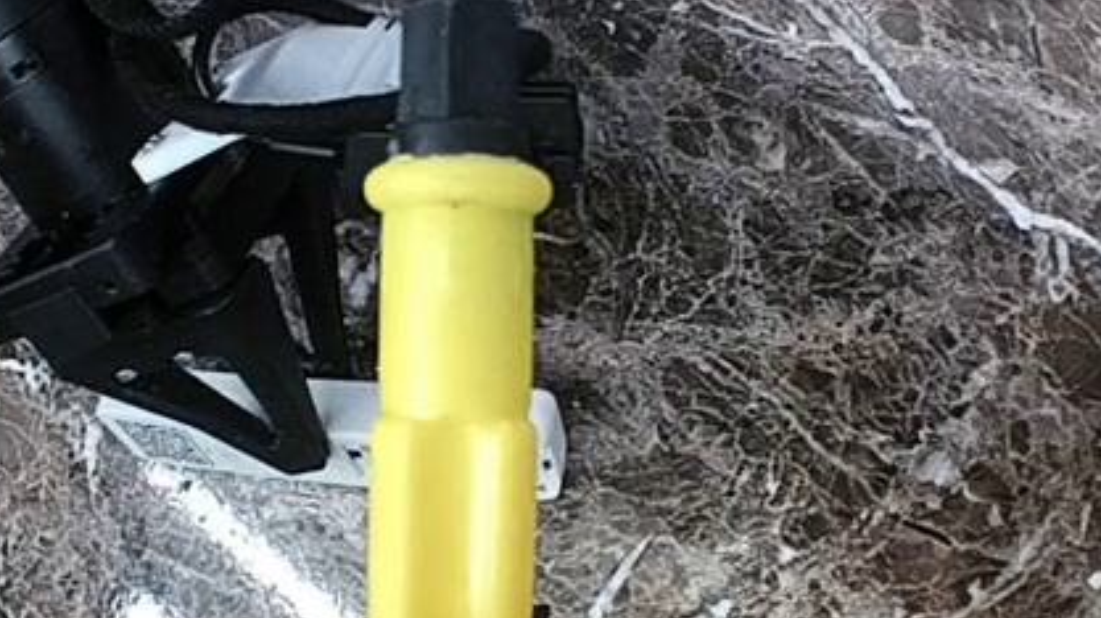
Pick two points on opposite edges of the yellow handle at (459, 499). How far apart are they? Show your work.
Actual size ~ 1.6 cm
Edges: (370, 499), (534, 499)
Apparent size = 534 - 370 = 164 px
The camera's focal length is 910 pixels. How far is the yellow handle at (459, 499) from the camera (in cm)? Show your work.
Depth = focal length * actual size / apparent size = 910 * 1.6 / 164 = 8.9 cm
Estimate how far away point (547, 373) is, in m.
0.28
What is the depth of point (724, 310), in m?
0.27
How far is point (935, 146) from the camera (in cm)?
26.0
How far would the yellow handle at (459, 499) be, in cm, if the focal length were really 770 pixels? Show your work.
Depth = focal length * actual size / apparent size = 770 * 1.6 / 164 = 7.5 cm
